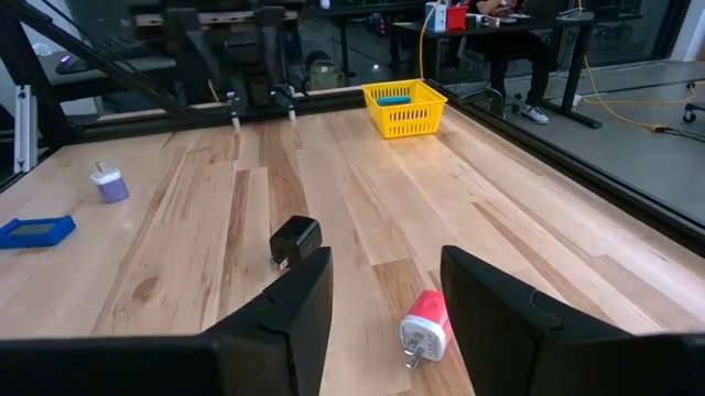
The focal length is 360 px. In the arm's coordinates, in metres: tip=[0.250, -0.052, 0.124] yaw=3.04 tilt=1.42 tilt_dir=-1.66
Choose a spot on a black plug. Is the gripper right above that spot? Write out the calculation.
Black plug: pixel (294, 241)
Where the gripper would land: below the image
Gap right in the image ≈ -0.074 m
Gap up in the image ≈ 0.165 m
Image right, in the arm's axes = (cos(yaw), sin(yaw)) = (cos(3.04), sin(3.04)) = (-0.995, 0.101)
Image up, in the arm's axes = (-sin(yaw), cos(yaw)) = (-0.101, -0.995)
Move = gap right × image right + gap up × image up = -0.074 × (-0.995, 0.101) + 0.165 × (-0.101, -0.995) = (0.057, -0.172) m
Goal = tip + move = (0.250, -0.052) + (0.057, -0.172) = (0.307, -0.224) m
Length of the move = √(0.057² + (-0.172)²) = 0.181 m
Lined up (within 0.02 m)? 0.181 ≥ 0.02, so no
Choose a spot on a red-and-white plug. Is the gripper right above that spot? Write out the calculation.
Red-and-white plug: pixel (424, 329)
Where the gripper would land: below the image
Gap right in the image ≈ 0.022 m
Gap up in the image ≈ 0.067 m
Image right, in the arm's axes = (cos(yaw), sin(yaw)) = (cos(3.04), sin(3.04)) = (-0.995, 0.101)
Image up, in the arm's axes = (-sin(yaw), cos(yaw)) = (-0.101, -0.995)
Move = gap right × image right + gap up × image up = 0.022 × (-0.995, 0.101) + 0.067 × (-0.101, -0.995) = (-0.029, -0.064) m
Goal = tip + move = (0.250, -0.052) + (-0.029, -0.064) = (0.221, -0.116) m
Length of the move = √((-0.029)² + (-0.064)²) = 0.070 m
Lined up (within 0.02 m)? 0.070 ≥ 0.02, so no
